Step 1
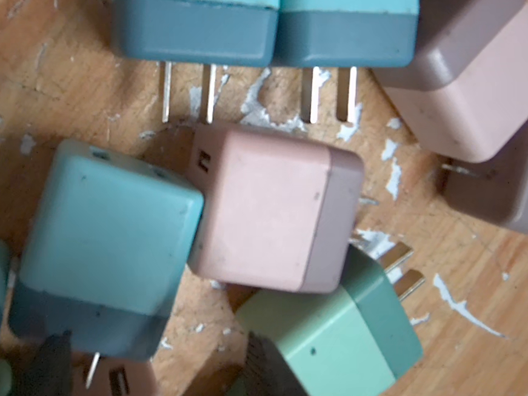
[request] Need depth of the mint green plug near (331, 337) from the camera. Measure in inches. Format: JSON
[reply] {"answer_in": 5.6}
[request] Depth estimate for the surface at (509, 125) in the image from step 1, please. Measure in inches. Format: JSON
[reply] {"answer_in": 5.9}
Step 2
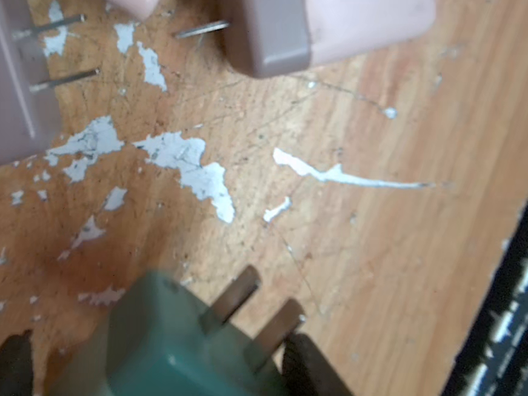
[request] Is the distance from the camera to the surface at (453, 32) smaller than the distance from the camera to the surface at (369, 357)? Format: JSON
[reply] {"answer": true}
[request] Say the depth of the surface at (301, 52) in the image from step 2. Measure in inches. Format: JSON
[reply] {"answer_in": 3.7}
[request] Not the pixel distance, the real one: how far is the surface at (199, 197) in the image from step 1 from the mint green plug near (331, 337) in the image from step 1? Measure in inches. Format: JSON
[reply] {"answer_in": 2.4}
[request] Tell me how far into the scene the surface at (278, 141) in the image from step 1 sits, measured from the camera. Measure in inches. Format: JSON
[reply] {"answer_in": 4.5}
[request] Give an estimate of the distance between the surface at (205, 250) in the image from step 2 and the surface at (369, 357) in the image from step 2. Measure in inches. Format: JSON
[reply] {"answer_in": 2.9}
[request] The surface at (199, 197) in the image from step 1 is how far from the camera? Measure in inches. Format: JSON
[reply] {"answer_in": 4.3}
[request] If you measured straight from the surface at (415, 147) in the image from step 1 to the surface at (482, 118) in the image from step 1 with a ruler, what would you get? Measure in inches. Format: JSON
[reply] {"answer_in": 1.2}
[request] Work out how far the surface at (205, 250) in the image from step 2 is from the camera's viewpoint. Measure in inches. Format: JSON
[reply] {"answer_in": 5.4}
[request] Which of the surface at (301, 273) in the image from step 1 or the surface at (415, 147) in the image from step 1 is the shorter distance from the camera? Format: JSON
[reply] {"answer": "surface at (301, 273) in the image from step 1"}
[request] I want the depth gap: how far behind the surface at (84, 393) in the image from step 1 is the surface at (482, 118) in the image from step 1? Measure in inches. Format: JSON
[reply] {"answer_in": 0.9}
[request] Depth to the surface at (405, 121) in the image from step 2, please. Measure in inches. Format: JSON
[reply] {"answer_in": 5.6}
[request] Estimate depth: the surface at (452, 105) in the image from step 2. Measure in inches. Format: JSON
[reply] {"answer_in": 5.7}
